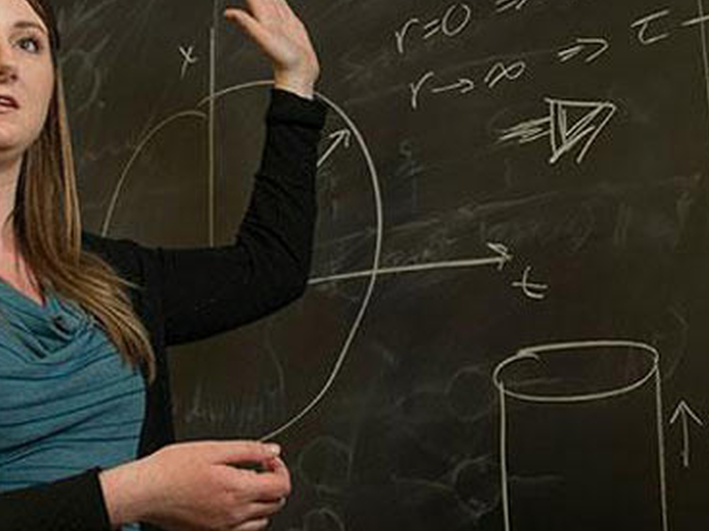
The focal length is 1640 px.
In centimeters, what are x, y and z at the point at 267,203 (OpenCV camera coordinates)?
(-11, -8, 206)

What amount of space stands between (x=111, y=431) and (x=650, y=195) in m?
0.88

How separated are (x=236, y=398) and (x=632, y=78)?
780mm

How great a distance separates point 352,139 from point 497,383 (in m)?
0.46

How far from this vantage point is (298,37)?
206cm

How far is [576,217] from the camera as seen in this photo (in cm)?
221

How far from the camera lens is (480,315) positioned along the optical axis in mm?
2265

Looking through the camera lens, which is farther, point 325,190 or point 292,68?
point 325,190

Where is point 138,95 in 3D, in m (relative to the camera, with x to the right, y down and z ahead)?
(-0.36, -0.28, 2.73)

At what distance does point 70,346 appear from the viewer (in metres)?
1.60

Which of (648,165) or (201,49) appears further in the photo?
(201,49)

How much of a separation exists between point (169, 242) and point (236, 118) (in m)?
0.23

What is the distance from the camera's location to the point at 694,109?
214cm

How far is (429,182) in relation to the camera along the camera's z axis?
7.72 ft

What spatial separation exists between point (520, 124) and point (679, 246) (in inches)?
12.0

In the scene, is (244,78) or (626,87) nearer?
(626,87)

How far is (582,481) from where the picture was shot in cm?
213

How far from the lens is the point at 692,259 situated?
82.8 inches

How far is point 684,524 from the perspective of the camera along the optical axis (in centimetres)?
204

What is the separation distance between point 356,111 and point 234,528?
1098 mm

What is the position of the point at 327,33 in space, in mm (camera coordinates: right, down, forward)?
(-41, -357, 2521)
